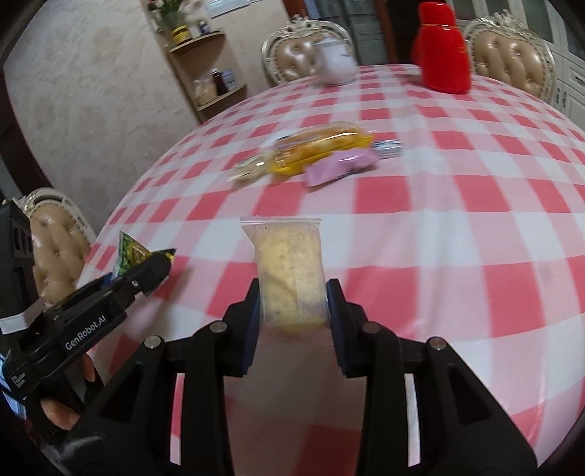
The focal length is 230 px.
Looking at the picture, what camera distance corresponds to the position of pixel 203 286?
191 millimetres

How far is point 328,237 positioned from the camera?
7.36 inches

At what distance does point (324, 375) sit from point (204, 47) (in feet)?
4.594

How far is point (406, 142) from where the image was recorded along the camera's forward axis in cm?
25.1

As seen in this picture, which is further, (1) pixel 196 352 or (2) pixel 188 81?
(2) pixel 188 81

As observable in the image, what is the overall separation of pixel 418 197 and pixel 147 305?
294 mm

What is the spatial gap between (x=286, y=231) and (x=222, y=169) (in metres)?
0.269

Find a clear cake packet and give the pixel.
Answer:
(289, 271)

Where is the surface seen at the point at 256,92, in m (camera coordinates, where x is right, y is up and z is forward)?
(-0.236, 0.821, 1.165)

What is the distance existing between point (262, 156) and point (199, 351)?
246 mm

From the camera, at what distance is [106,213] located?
3.221ft

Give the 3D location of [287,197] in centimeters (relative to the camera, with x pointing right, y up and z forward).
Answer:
(-0.8, 3.3, 24.1)

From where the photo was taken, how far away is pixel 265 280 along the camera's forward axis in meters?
0.115

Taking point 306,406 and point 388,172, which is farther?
point 388,172

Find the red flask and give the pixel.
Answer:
(442,55)

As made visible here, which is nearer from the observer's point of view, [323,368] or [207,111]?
[323,368]

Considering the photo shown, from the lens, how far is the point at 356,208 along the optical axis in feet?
0.655

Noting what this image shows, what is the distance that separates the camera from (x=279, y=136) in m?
0.373

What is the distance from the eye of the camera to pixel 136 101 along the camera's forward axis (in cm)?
71.8
